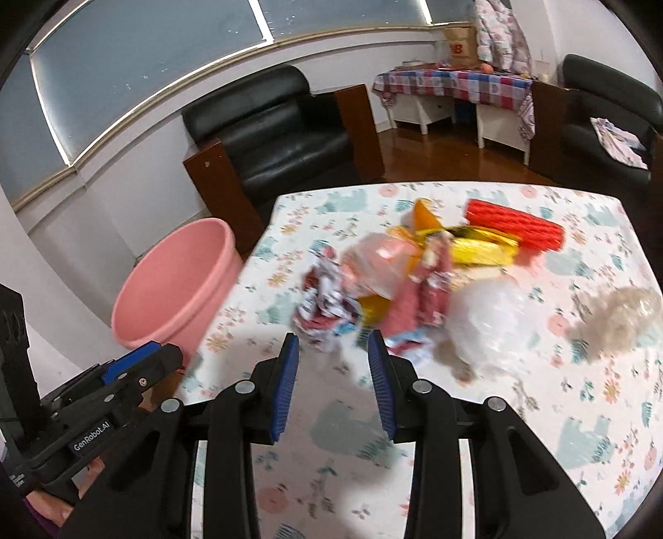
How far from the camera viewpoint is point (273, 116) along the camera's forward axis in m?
1.25

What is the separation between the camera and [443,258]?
14.3 cm

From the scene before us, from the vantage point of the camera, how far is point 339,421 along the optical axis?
15.2 cm

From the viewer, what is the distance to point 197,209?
1.62 meters

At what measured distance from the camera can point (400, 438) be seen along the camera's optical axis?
65 millimetres

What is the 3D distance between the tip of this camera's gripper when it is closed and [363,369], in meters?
0.06

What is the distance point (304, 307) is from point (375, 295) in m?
0.05

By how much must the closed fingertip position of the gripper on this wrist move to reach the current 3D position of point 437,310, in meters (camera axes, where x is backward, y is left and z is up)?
(-0.014, -0.062, 0.015)

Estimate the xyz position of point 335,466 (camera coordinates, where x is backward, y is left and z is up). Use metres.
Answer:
(-0.130, -0.002, -0.122)

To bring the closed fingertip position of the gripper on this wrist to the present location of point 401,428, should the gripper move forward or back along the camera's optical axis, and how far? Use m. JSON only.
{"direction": "back", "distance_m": 0.066}

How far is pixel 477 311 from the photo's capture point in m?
0.12

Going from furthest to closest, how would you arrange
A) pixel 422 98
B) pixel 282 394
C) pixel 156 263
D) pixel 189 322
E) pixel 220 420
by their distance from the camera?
pixel 422 98 > pixel 156 263 > pixel 189 322 > pixel 282 394 > pixel 220 420

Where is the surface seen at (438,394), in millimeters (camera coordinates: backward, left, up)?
(-72, -34, -39)

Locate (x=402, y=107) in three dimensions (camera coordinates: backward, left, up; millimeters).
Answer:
(-1690, -560, 1342)

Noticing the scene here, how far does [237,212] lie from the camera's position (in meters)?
1.04

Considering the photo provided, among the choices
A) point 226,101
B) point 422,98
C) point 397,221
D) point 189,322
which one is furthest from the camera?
point 422,98

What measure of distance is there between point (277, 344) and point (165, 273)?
28.9cm

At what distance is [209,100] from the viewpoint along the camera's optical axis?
113.1cm

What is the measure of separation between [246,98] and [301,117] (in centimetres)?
36.1

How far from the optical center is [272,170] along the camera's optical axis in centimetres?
100.8

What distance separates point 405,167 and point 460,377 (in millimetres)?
1443

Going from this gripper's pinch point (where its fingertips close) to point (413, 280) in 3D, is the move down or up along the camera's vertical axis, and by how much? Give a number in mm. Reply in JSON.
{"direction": "up", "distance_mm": 33}

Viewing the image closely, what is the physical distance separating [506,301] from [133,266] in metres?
2.04

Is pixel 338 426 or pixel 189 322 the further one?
pixel 189 322

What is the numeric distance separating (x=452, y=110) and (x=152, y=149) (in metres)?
2.29

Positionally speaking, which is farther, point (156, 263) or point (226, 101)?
point (226, 101)
